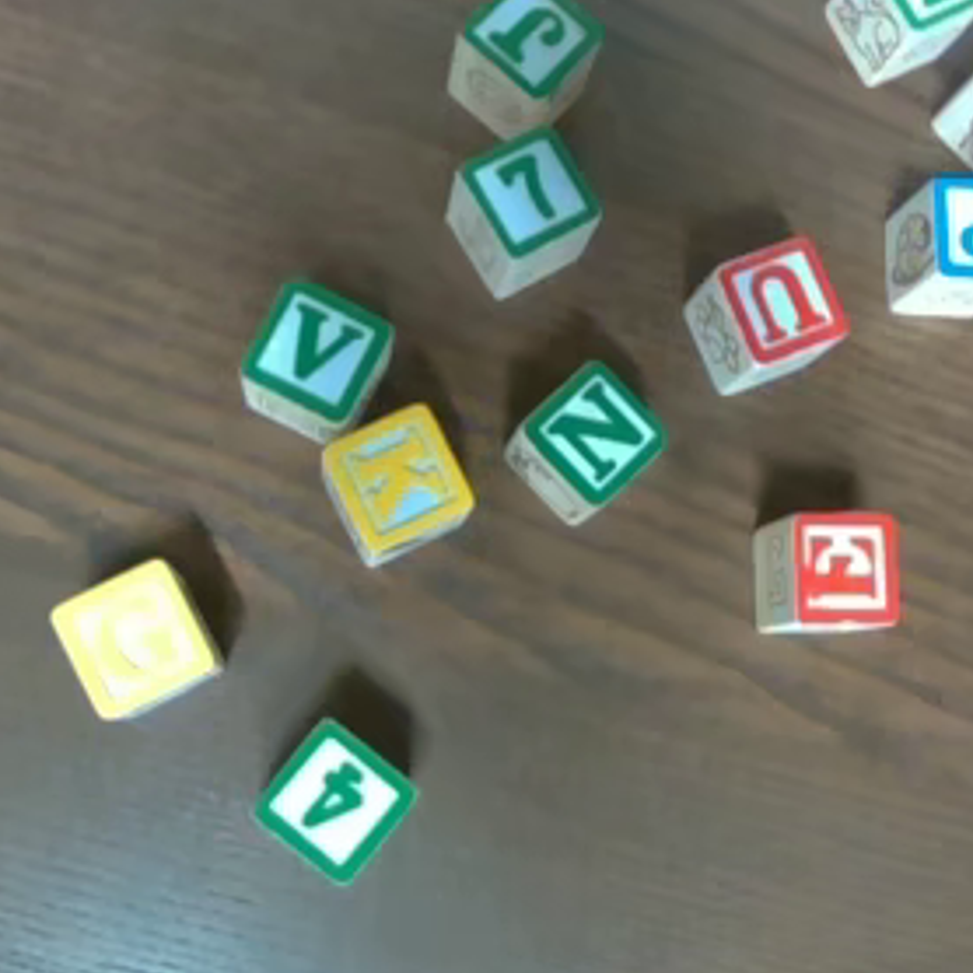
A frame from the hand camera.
The yellow-edged block at pixel x=131, y=631 is approximately 3 centimeters in width.
Relative to the camera, the yellow-edged block at pixel x=131, y=631 sits at a depth of 27 centimeters.
